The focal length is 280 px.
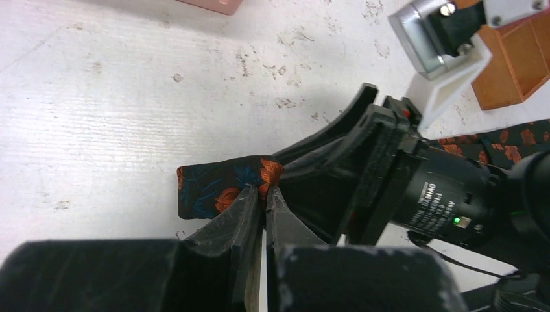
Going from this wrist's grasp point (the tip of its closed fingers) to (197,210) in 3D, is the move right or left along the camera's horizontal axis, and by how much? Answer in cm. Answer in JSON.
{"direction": "left", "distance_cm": 4.2}

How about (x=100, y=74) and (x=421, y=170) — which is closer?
(x=421, y=170)

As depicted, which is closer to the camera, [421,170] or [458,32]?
[458,32]

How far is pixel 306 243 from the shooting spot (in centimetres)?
7.7

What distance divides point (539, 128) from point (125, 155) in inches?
23.83

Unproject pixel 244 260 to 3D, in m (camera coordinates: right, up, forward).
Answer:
(-0.008, -0.029, 0.079)

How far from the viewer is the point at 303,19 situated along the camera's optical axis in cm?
29.0

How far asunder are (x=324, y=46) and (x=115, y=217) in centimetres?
25.5

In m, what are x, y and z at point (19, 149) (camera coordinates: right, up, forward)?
(-0.173, 0.007, 0.189)

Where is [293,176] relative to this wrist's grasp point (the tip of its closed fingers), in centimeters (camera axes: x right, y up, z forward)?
(1.7, 0.7, 1.7)

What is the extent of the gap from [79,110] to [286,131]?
17.0cm

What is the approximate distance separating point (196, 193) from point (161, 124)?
86 mm

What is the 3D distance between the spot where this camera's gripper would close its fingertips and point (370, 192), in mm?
57

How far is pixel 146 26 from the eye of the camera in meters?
0.228

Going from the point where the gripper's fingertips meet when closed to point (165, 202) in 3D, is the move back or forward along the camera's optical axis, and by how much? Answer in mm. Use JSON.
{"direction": "forward", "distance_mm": 75}

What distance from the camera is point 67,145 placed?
20.1cm

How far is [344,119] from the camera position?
20.4 centimetres

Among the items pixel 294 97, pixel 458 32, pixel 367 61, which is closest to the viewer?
pixel 458 32

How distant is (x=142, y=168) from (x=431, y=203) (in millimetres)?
203

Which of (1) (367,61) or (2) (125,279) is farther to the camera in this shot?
(1) (367,61)

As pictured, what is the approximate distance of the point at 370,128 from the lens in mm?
137

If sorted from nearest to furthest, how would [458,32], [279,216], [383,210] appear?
1. [279,216]
2. [458,32]
3. [383,210]

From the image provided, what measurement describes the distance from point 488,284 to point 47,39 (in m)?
0.553

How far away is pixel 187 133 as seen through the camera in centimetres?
23.5

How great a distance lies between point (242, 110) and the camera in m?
0.256

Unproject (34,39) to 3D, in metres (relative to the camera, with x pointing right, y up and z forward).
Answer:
(-0.170, 0.085, 0.197)

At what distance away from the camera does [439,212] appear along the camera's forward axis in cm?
16.1
